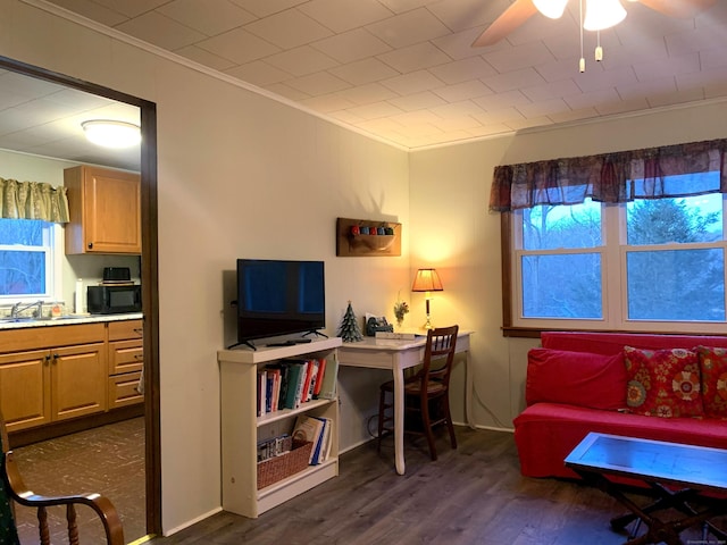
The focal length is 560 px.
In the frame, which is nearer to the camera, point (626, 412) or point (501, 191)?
point (626, 412)

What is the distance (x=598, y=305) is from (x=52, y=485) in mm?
3923

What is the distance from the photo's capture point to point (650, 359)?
11.4 ft

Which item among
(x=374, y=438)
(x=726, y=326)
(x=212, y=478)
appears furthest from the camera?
(x=374, y=438)

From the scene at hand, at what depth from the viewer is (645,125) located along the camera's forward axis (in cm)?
398

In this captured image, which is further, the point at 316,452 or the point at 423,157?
the point at 423,157

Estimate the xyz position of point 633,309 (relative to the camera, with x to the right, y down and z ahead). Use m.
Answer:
(1.96, 0.27, 4.05)

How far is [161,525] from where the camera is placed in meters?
2.75

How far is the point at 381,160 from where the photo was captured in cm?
463

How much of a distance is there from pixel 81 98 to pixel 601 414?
3.67 metres

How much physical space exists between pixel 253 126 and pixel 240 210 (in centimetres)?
54

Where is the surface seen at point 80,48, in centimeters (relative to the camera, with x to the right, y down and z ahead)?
(-124, -99, 244)

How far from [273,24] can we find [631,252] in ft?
9.76

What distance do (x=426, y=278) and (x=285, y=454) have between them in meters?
2.02

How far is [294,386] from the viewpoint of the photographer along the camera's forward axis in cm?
329

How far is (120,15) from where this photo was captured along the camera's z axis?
2.39 metres

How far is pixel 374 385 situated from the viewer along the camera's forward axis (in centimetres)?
447

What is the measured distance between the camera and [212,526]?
2.87 meters

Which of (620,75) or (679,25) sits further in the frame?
(620,75)

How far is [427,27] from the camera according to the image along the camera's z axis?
2.57 metres

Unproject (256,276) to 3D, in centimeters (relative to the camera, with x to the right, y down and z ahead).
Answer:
(-61, 2, 313)

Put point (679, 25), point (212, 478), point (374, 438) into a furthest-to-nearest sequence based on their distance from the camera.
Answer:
point (374, 438), point (212, 478), point (679, 25)

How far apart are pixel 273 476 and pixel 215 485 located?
315mm
